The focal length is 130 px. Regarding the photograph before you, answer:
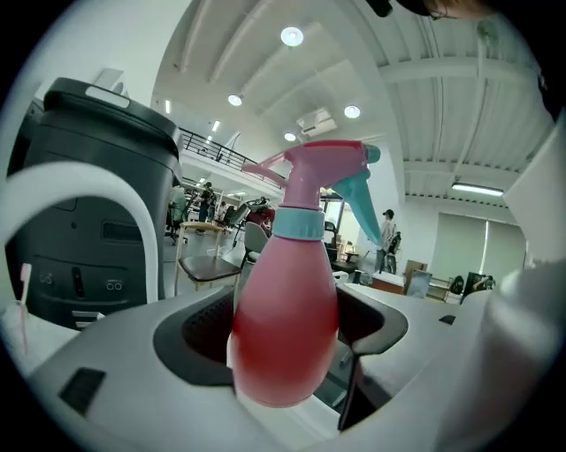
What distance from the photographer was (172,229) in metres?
2.252

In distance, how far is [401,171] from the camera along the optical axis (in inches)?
79.86

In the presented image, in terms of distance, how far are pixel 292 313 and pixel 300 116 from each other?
6.703 meters

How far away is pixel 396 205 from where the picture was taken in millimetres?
3461

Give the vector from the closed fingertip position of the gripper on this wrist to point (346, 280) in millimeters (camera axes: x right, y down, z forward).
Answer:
(468, 373, 806)

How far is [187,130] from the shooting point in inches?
159.39

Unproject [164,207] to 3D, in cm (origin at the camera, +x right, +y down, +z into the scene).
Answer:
(-40.8, -5.9, 37.2)

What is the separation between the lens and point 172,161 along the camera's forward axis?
0.348 metres

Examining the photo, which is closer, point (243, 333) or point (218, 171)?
point (243, 333)

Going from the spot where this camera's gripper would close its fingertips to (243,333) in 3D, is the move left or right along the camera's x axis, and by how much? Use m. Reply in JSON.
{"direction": "left", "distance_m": 0.036}

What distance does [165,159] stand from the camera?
313 millimetres

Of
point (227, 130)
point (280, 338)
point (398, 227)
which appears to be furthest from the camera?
point (227, 130)

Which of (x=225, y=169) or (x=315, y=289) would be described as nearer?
(x=315, y=289)

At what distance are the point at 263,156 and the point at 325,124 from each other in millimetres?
3328

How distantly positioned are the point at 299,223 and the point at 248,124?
6927 mm

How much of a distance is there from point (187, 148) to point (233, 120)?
2277 mm

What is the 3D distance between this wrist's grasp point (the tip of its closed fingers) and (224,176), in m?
6.114

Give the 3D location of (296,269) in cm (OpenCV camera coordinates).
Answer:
(0.8, 2.7, 7.7)

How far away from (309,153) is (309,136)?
695.3 cm

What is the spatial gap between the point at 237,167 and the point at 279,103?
10.637 ft

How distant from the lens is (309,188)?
8.5 centimetres

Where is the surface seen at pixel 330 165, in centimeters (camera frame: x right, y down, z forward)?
(3.1, -3.9, 8.3)

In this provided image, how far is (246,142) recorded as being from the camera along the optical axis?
5519mm

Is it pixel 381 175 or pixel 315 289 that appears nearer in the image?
pixel 315 289

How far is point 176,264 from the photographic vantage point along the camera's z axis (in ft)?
2.656

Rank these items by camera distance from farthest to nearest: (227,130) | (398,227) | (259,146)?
(259,146)
(227,130)
(398,227)

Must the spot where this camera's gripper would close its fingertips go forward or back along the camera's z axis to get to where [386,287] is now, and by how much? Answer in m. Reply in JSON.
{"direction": "forward", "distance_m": 1.224}
